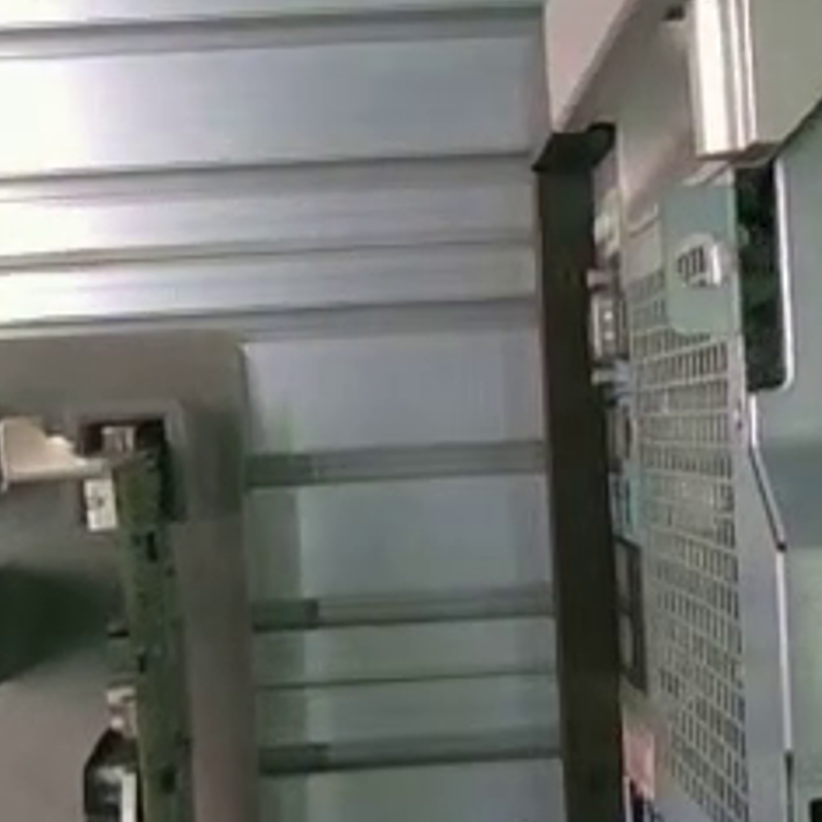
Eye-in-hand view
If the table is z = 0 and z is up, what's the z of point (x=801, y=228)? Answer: roughly 15.1 cm
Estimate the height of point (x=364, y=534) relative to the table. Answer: roughly 0.0 cm
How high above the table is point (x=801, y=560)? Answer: roughly 16.7 cm
